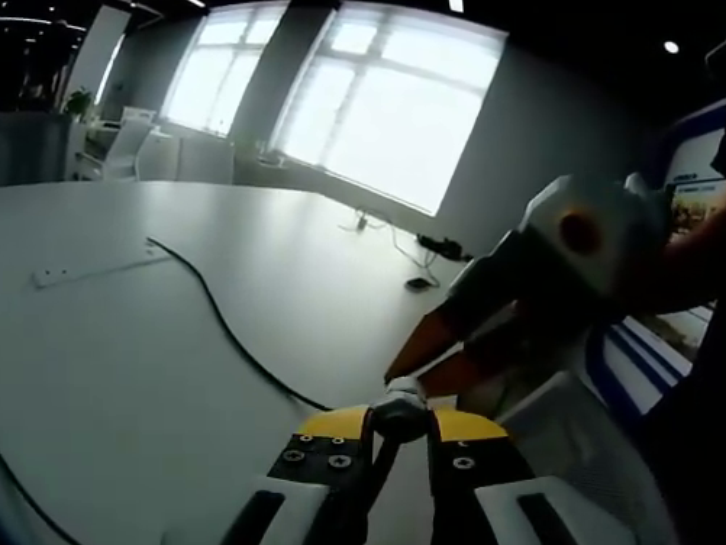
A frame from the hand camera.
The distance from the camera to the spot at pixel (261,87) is 2.90 m.
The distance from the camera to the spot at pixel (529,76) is 1.84 m.
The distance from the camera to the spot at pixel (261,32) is 2.90 m.
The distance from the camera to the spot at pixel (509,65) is 1.89 m.
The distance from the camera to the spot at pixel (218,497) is 0.18 m.
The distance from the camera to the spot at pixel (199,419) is 0.25 m.
